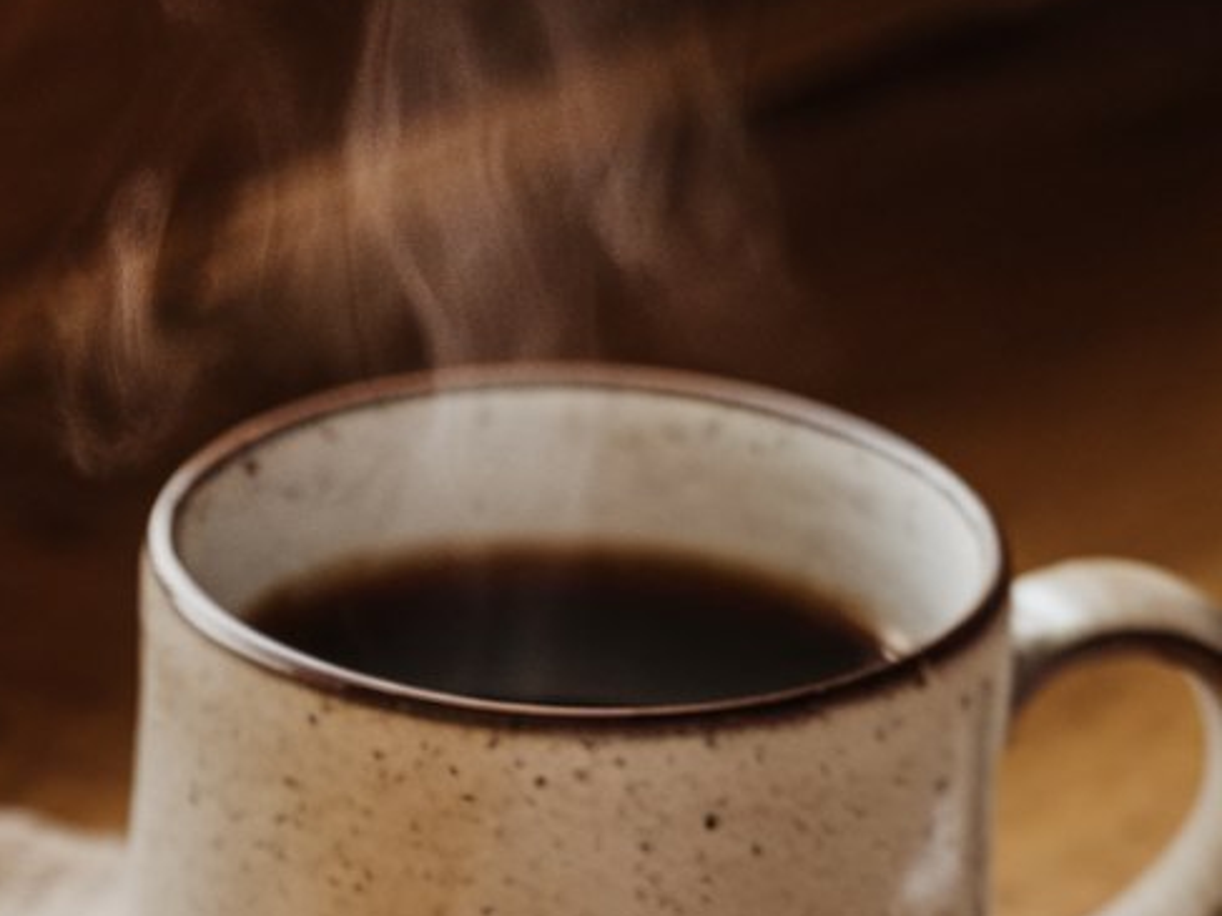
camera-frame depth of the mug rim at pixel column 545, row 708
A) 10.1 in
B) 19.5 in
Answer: B
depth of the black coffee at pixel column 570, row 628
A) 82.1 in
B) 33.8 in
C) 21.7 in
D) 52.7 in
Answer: C
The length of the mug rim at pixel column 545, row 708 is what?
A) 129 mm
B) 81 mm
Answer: B
